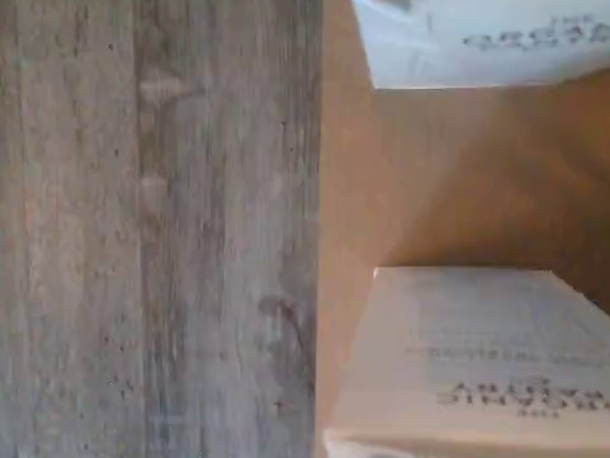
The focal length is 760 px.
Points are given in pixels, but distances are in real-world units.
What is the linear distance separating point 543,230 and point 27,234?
0.790 feet

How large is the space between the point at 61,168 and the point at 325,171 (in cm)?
14.7

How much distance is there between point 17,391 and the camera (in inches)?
15.12

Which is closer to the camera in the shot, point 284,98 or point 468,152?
point 468,152

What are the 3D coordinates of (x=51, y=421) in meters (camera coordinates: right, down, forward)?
(-0.125, 0.095, 0.384)

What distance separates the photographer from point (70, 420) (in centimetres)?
38.3

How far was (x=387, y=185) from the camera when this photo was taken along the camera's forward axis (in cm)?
28.6

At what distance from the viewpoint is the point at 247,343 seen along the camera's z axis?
1.219ft

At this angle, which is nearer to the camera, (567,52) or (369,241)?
(567,52)

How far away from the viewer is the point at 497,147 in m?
0.279

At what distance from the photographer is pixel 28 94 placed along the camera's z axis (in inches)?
14.39

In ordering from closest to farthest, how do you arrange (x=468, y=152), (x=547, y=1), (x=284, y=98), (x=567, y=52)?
(x=547, y=1) → (x=567, y=52) → (x=468, y=152) → (x=284, y=98)

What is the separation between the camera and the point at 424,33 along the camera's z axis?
0.116 metres

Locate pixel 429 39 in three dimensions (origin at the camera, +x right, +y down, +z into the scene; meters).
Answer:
(0.020, -0.030, 0.122)

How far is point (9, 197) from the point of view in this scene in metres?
0.373

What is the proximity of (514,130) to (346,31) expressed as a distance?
0.071 m

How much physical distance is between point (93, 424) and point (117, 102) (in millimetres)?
158

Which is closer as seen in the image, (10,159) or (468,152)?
(468,152)

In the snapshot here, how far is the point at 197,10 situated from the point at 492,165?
0.160m

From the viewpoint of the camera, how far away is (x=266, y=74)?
35.5cm

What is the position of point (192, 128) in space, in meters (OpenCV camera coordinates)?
(-0.053, -0.047, 0.361)

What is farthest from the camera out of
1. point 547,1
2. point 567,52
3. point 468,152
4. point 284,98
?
point 284,98

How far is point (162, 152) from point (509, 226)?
16.9cm
